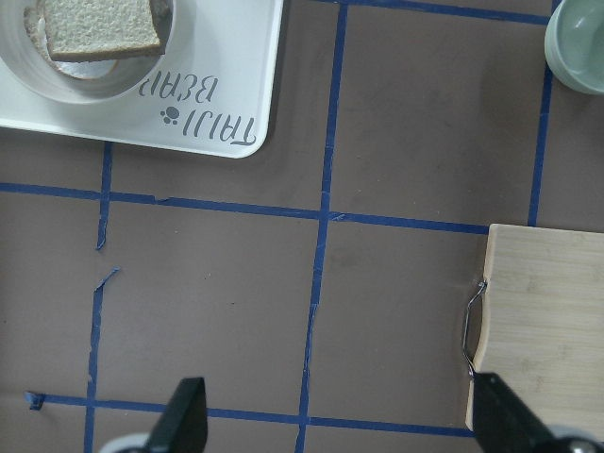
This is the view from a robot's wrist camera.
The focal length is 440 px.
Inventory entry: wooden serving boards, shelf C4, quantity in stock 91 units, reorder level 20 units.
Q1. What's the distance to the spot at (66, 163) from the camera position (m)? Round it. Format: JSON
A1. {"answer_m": 0.48}

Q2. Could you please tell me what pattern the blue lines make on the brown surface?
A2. The blue lines form a grid of large rectangles.

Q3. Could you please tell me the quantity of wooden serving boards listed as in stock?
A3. The entry lists 91 units in stock.

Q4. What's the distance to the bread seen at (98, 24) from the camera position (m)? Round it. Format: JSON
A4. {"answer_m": 0.43}

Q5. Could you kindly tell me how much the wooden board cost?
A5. Sorry, the photo can't tell that.

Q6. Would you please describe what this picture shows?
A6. A brown surface marked with blue lines holds a white tray with a bowl containing a slice of bread, a pale green rounded container, and a light wooden board with a metal handle, with dark gripper fingers at the bottom edge.

